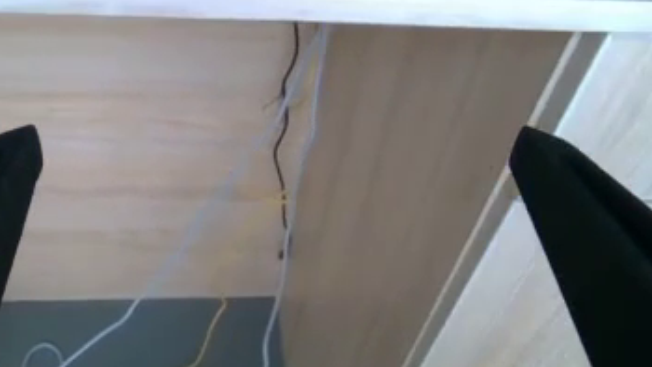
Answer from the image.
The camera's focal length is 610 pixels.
### Depth of the point at [62, 67] from the viewer?
83.0 centimetres

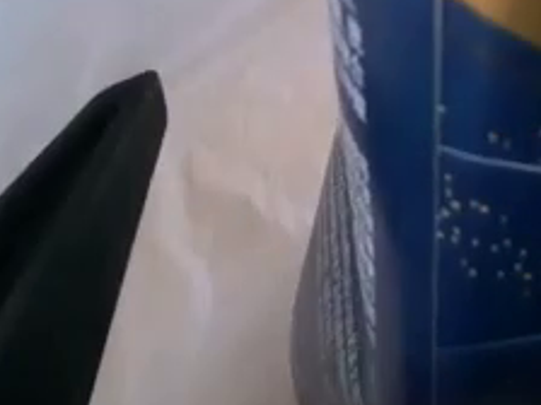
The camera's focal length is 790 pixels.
### Depth of the point at [189, 44] from the viewer?
25.2 centimetres

